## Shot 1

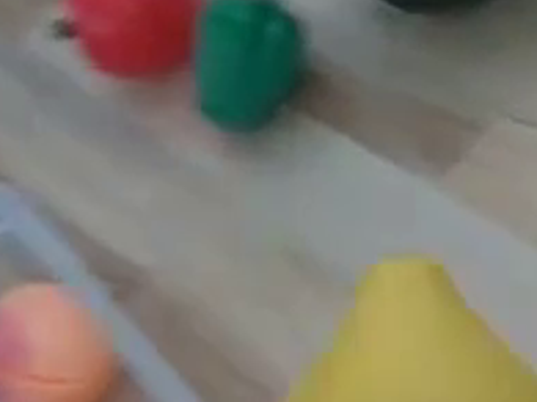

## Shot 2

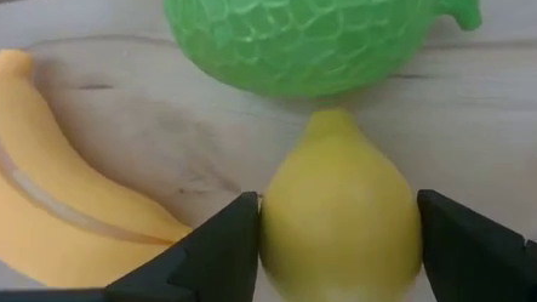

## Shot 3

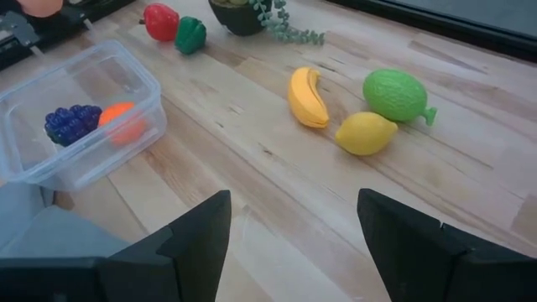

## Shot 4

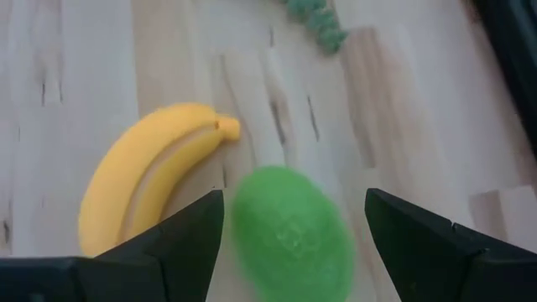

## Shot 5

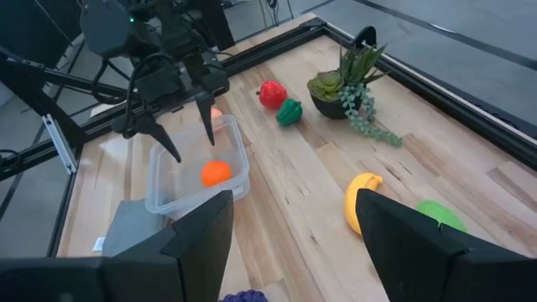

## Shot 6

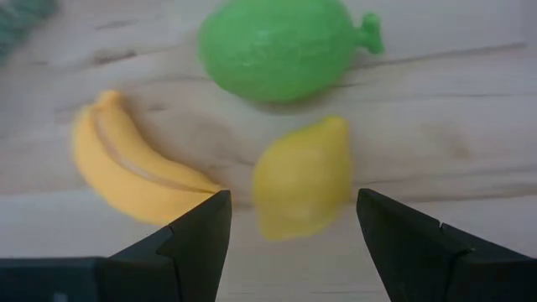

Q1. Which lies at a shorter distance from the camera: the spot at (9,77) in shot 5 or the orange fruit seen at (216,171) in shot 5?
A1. Of the two, the spot at (9,77) in shot 5 and the orange fruit seen at (216,171) in shot 5, the one nearest the camera is the orange fruit seen at (216,171) in shot 5.

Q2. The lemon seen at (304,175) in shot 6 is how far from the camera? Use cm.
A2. The lemon seen at (304,175) in shot 6 sits 10.9 cm from the camera.

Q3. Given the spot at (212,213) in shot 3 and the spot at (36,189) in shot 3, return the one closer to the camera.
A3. Weighing the spot at (212,213) in shot 3 against the spot at (36,189) in shot 3 for camera distance, the nearer is the spot at (212,213) in shot 3.

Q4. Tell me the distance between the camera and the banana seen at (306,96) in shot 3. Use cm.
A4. In camera coordinates, the banana seen at (306,96) in shot 3 has a depth of 30.6 cm.

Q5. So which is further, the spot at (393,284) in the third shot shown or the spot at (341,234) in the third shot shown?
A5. Comparing the spot at (341,234) in the third shot shown and the spot at (393,284) in the third shot shown, the more distant object is the spot at (341,234) in the third shot shown.

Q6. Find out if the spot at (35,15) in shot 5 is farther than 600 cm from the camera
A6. no

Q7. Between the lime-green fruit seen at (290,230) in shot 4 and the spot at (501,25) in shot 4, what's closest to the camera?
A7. Of the two, the lime-green fruit seen at (290,230) in shot 4 and the spot at (501,25) in shot 4, the one nearest the camera is the lime-green fruit seen at (290,230) in shot 4.

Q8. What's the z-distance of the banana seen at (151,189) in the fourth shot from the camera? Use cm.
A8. The banana seen at (151,189) in the fourth shot lies at roughly 12.3 cm from the camera.

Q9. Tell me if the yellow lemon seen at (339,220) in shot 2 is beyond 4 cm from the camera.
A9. yes

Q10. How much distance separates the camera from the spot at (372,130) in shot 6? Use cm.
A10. The camera sees the spot at (372,130) in shot 6 at a depth of 14.0 cm.

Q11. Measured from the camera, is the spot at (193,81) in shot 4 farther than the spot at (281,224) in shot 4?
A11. yes

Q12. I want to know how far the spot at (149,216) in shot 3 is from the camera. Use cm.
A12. Relative to the camera, the spot at (149,216) in shot 3 sits at a depth of 28.0 cm.

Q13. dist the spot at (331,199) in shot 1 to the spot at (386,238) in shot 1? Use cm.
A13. The 3D distance between the spot at (331,199) in shot 1 and the spot at (386,238) in shot 1 comes to 3.2 cm.

